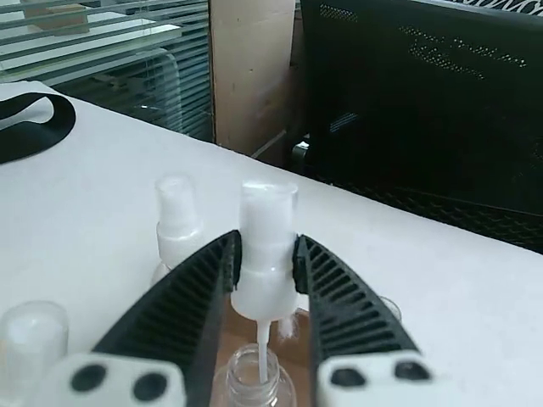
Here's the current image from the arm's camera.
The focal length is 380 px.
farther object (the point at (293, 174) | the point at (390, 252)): The point at (293, 174).
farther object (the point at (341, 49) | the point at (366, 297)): The point at (341, 49).
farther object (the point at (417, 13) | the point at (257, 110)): The point at (257, 110).
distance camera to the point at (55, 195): 40.8 cm.
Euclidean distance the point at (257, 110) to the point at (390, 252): 112.8 cm.
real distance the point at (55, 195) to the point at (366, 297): 40.1 cm.
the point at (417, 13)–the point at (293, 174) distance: 22.4 cm.
